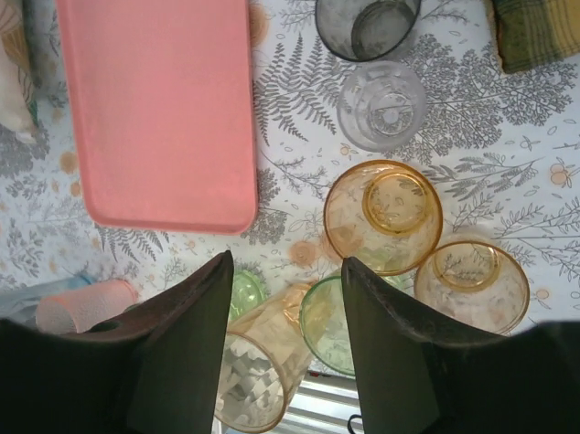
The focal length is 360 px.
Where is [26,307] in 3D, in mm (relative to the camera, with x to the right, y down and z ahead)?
(-323, 111, 437)

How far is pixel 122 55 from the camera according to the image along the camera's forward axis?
0.43 meters

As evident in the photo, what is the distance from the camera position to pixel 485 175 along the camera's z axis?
30.0 cm

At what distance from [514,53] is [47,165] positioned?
23.09 inches

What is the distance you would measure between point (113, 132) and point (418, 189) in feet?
1.23

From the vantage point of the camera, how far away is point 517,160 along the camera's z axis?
0.29 m

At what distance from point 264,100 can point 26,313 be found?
38.8 cm

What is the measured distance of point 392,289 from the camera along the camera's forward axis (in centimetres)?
10.3

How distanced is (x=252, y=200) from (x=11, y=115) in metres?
0.31

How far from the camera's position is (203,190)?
416 millimetres

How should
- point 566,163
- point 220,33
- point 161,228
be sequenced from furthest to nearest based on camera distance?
1. point 161,228
2. point 220,33
3. point 566,163

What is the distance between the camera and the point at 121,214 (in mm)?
477

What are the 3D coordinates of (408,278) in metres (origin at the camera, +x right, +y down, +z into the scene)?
(0.111, 0.058, 0.337)

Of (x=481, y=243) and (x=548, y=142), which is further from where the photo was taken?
(x=548, y=142)

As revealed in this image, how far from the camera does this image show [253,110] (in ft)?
1.23

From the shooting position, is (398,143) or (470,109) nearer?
(470,109)

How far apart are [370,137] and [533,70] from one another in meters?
0.13

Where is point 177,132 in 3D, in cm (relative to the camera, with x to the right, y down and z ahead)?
(-13.1, -9.8, 41.6)

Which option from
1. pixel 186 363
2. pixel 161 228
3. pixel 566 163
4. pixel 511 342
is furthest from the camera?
pixel 161 228

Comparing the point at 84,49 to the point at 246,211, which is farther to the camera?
the point at 84,49

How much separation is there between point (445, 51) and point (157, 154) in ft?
1.07

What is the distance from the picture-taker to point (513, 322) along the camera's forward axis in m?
0.24

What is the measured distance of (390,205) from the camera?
333 millimetres
